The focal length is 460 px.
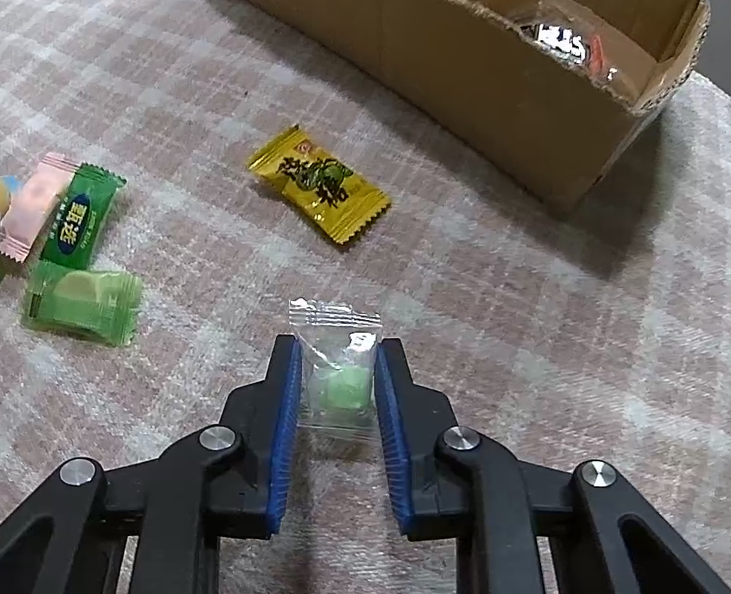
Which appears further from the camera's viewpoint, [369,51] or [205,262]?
[369,51]

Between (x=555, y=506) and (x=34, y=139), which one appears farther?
(x=34, y=139)

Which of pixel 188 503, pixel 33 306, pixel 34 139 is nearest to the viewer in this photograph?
pixel 188 503

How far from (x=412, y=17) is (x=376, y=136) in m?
0.052

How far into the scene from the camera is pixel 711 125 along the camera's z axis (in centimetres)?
20.5

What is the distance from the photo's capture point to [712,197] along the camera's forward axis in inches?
7.22

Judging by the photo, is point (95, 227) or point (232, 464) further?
point (95, 227)

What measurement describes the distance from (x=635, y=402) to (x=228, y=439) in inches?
5.49

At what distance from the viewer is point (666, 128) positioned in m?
0.198

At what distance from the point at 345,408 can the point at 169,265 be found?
7.8 centimetres

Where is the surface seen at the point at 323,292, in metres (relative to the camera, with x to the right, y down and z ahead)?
(-0.014, -0.001, 0.150)

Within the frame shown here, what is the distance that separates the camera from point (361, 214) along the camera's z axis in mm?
159

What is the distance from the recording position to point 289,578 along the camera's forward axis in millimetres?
115

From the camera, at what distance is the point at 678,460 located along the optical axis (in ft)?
0.441

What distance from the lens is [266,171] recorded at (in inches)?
6.18

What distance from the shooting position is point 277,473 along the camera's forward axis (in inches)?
3.06

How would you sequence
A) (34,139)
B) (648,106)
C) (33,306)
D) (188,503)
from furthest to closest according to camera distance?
(34,139)
(33,306)
(648,106)
(188,503)

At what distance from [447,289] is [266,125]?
0.098 m

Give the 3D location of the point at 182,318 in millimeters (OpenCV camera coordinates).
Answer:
(-59, 8, 142)

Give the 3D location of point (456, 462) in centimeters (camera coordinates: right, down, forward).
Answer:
(1.7, 3.0, 7.9)

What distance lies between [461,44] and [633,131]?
0.065 meters

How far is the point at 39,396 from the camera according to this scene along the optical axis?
0.410 feet

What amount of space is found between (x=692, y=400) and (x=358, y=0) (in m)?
0.207
